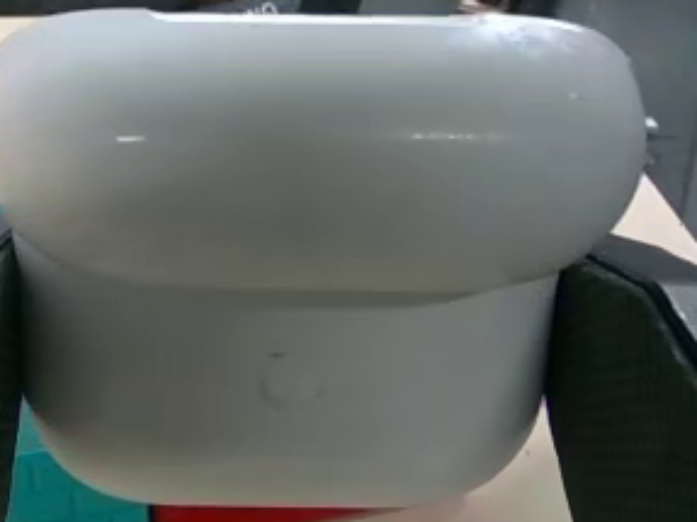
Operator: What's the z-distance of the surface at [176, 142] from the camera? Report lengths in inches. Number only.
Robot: 2.9
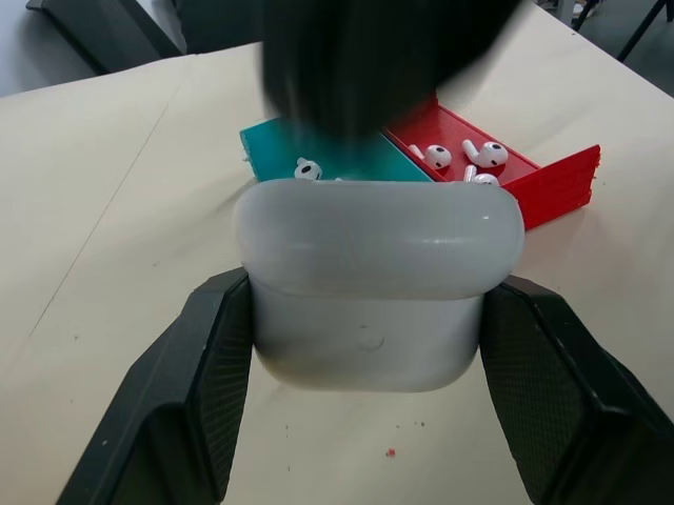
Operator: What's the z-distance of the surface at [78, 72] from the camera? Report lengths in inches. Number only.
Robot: 34.3
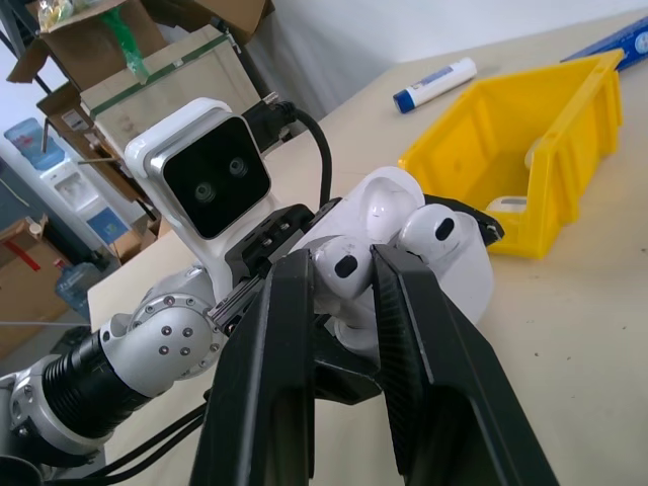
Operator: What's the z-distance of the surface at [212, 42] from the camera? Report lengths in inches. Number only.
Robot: 41.1
